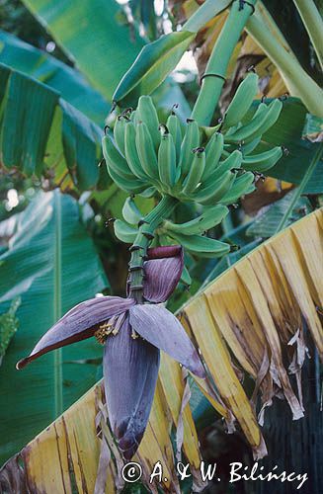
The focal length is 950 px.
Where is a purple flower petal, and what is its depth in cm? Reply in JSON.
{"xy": [129, 386], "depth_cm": 158.4}
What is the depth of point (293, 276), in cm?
213.1
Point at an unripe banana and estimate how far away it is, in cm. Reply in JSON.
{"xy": [167, 159], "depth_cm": 179.9}
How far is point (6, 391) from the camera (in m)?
2.77
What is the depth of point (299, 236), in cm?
219.1
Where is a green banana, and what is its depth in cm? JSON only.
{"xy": [200, 221], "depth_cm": 188.4}
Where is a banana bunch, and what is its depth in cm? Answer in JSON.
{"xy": [190, 151], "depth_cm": 184.9}
